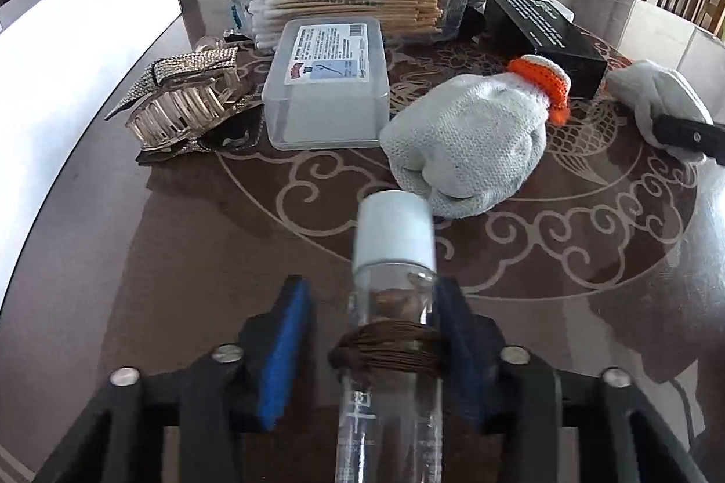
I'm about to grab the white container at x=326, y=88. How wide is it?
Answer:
61 millimetres
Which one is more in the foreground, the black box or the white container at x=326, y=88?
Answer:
the white container
